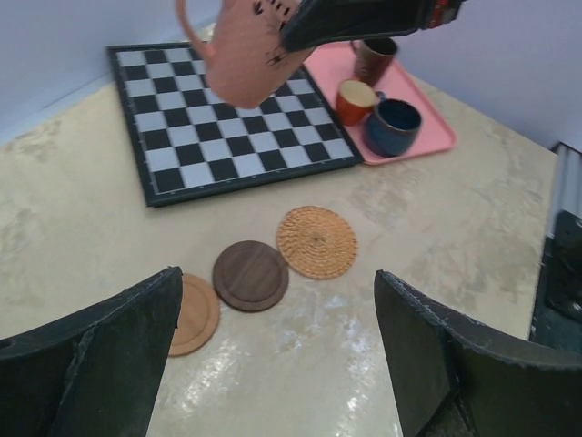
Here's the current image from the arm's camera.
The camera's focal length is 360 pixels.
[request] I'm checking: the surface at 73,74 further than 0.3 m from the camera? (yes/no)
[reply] yes
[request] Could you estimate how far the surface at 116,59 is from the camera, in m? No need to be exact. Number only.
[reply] 0.54
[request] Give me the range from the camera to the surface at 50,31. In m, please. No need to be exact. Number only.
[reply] 0.47
